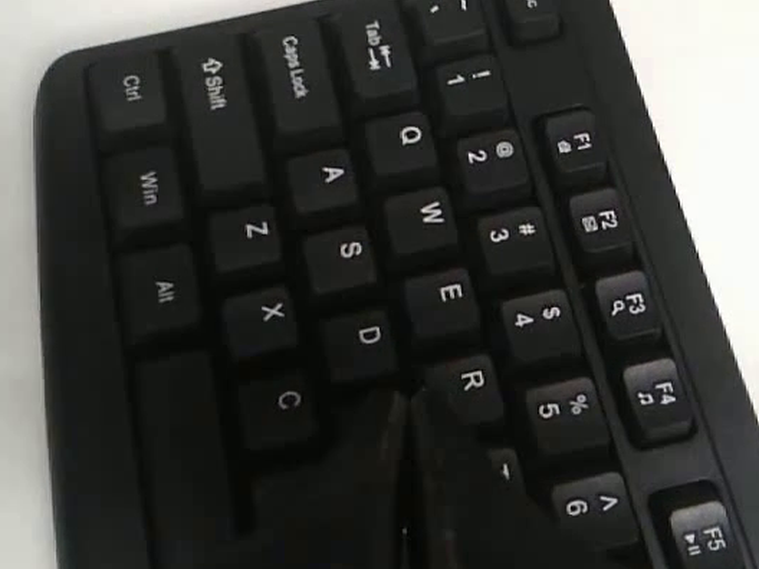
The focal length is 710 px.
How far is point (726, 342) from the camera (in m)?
0.150
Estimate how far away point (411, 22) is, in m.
0.167
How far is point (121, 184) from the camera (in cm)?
15.8
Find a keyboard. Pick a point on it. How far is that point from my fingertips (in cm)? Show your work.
Where the fingertips would meet: pixel (407, 480), depth ≈ 12.0 cm
Keyboard: pixel (401, 184), depth ≈ 15.8 cm
Forward = object depth - fingertip depth = 15.8 - 12.0 = 3.8 cm
Right of the fingertips ≈ -0.1 cm
Down from the fingertips ≈ -5.5 cm
Straight-line distance = √(forward² + right² + down²) = √(3.8² + (-0.1)² + (-5.5)²) = 6.7 cm
